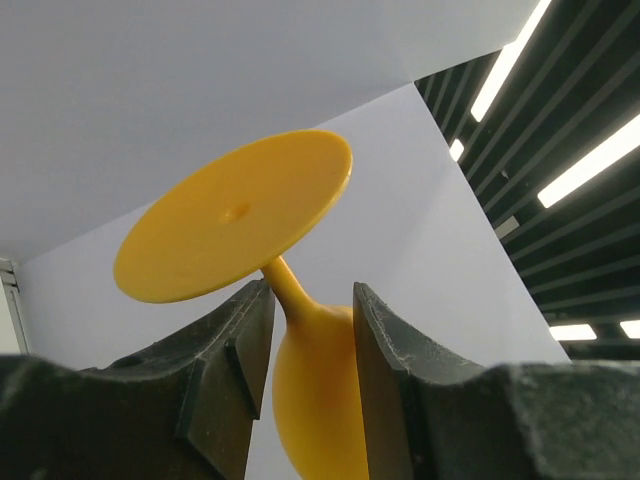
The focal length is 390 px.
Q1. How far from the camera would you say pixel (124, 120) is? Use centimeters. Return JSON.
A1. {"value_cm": 60.7}

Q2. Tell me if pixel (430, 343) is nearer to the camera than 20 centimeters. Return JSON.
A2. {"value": true}

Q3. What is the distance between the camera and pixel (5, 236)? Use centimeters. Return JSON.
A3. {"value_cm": 72.9}

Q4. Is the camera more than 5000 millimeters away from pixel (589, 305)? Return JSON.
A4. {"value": false}

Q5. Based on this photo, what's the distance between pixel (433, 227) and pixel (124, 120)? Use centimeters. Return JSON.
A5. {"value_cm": 59.5}

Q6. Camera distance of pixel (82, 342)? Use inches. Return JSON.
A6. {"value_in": 30.7}

